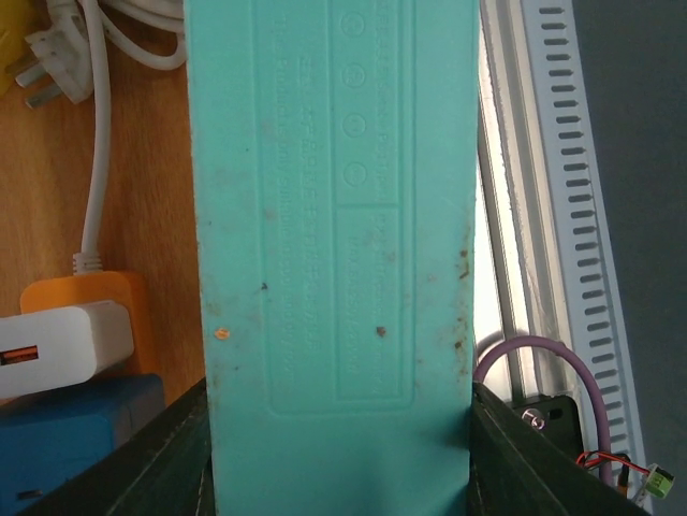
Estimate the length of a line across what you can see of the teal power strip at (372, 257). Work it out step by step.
Physical span ≈ 4.8 cm
Endpoints: (200, 257), (470, 257)
Apparent span = 470 - 200 = 270 px
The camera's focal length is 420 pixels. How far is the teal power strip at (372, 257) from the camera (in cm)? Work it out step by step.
Distance = focal length * physical span / apparent span = 420 * 4.8 / 270 = 7.5 cm
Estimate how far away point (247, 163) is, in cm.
7.2
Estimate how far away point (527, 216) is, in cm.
28.0
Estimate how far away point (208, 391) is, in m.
0.077
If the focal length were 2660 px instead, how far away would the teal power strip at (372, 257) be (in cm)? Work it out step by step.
Distance = focal length * physical span / apparent span = 2660 * 4.8 / 270 = 47.3 cm
